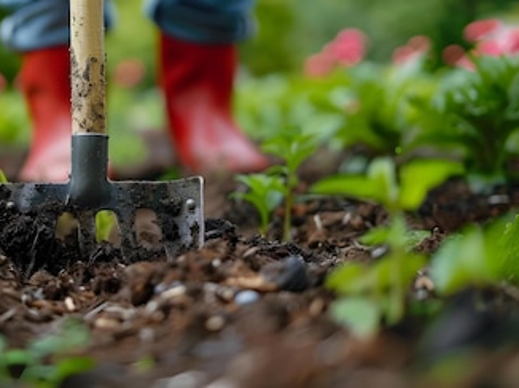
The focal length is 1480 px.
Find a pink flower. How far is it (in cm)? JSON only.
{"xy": [513, 43], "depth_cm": 263.0}
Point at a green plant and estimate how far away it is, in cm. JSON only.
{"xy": [395, 236], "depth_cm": 97.0}
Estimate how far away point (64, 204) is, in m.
1.39
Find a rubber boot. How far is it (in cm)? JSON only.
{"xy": [204, 107], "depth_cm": 228.8}
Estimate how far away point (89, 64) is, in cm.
139.8
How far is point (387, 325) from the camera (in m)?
0.97
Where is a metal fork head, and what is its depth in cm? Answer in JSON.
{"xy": [120, 202], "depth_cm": 138.8}
